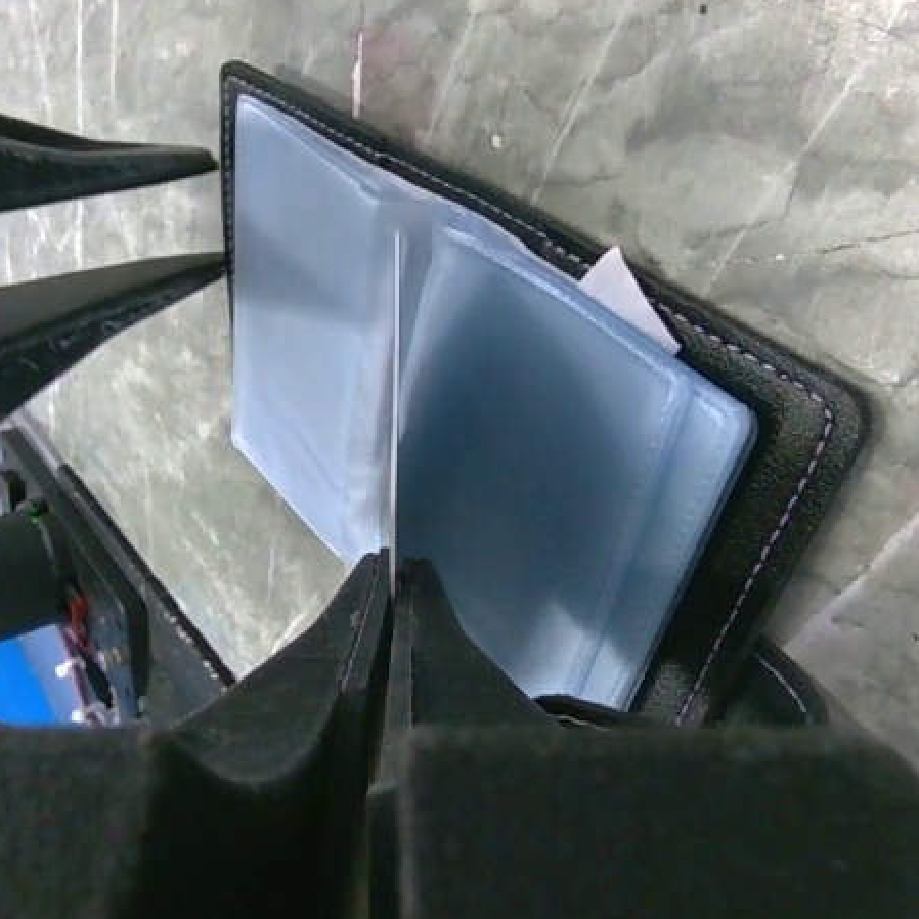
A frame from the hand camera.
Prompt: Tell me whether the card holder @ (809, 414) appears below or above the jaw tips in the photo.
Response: above

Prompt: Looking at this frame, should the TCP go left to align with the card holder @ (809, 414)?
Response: no

